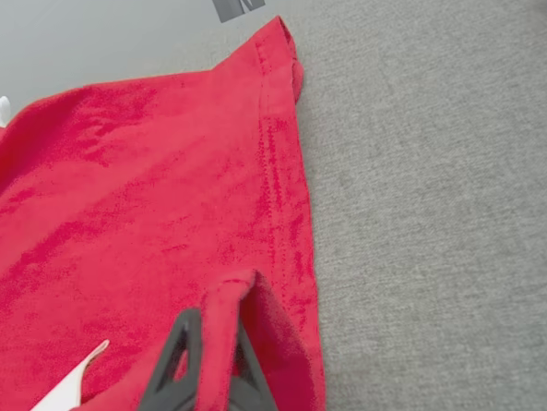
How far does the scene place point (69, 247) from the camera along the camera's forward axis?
0.698 feet

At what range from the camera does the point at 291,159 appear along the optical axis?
207 mm

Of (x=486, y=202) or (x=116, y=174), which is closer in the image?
(x=486, y=202)

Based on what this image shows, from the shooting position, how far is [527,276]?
15.2 cm

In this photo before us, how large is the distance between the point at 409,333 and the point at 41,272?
0.166 meters

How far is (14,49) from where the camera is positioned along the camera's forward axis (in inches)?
27.21

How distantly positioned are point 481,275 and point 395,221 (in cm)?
3.6

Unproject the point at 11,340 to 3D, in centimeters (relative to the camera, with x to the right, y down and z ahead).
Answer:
(-11.7, 5.9, 18.3)

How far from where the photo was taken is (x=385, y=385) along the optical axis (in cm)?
13.8

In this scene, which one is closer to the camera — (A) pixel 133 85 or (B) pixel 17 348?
(B) pixel 17 348

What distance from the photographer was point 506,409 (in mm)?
127

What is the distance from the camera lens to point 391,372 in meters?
0.140

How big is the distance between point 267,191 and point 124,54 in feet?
1.976

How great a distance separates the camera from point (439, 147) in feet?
0.656

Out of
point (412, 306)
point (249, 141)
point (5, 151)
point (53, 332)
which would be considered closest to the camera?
point (412, 306)

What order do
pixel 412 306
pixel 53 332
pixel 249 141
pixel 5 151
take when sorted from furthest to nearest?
pixel 5 151
pixel 249 141
pixel 53 332
pixel 412 306

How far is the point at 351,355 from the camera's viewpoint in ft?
0.484

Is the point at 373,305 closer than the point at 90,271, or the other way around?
the point at 373,305

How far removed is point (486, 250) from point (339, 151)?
7.8cm

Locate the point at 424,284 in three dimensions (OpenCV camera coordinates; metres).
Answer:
(0.050, 0.027, 0.158)

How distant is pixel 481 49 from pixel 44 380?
246mm

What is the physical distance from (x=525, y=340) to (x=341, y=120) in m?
0.128

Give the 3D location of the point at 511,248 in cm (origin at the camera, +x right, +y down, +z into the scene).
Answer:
(7.6, 1.5, 16.0)
